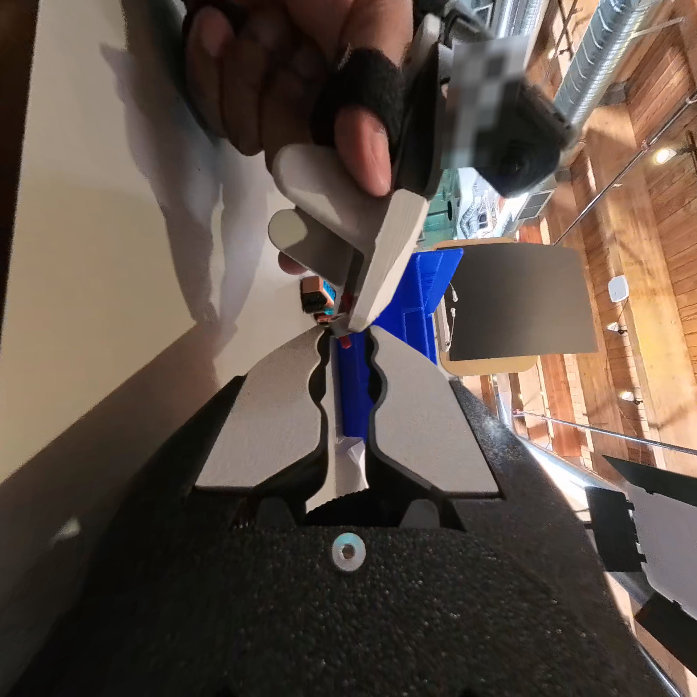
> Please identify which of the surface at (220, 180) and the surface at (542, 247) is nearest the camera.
It's the surface at (220, 180).
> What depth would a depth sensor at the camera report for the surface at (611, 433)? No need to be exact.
Looks like 319 cm.
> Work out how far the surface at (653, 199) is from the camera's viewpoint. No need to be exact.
I'd estimate 307 cm.
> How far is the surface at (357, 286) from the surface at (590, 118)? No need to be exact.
It comes to 496 cm.
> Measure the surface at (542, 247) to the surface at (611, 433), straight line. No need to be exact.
About 360 cm apart.
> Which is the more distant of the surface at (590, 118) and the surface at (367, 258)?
I'd go with the surface at (590, 118).
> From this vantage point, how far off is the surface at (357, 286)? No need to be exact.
Estimated at 12 cm.
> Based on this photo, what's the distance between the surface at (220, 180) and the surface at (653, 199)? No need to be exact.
I get 462 cm.
